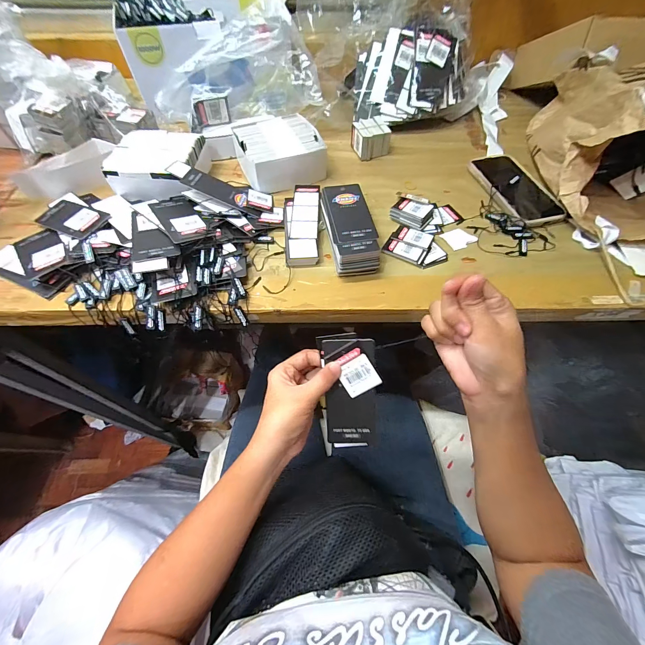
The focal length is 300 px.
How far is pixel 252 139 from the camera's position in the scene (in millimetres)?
452

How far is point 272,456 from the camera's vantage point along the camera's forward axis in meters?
0.267

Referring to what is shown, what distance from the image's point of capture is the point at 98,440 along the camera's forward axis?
1.081 metres

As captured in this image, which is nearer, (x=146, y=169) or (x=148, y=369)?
(x=146, y=169)

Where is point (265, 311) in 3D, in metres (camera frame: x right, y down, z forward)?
(-0.066, -0.013, 0.353)

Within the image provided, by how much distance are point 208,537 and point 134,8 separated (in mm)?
751

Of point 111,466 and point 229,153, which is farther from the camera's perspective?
point 111,466

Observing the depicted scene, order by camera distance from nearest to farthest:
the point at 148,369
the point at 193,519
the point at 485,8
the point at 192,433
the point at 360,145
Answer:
the point at 193,519
the point at 360,145
the point at 485,8
the point at 148,369
the point at 192,433

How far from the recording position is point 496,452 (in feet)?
0.864

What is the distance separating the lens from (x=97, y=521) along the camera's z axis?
1.839 feet

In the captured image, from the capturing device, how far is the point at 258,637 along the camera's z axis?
19.6cm

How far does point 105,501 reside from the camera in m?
0.662

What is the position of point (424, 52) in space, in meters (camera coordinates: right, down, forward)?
(0.172, -0.457, 0.512)

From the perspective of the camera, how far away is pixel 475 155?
52.0cm

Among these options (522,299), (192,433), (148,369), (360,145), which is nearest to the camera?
(522,299)

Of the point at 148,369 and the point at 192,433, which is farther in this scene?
the point at 192,433

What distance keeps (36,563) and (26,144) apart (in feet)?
2.429

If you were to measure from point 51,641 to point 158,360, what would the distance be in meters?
0.545

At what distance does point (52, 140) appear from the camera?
46.0cm

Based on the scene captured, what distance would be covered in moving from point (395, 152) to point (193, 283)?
0.416 m

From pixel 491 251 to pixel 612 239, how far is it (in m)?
0.153

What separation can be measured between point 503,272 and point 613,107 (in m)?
0.240

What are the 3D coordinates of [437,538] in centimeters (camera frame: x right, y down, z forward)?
(13.3, 24.9, 34.9)
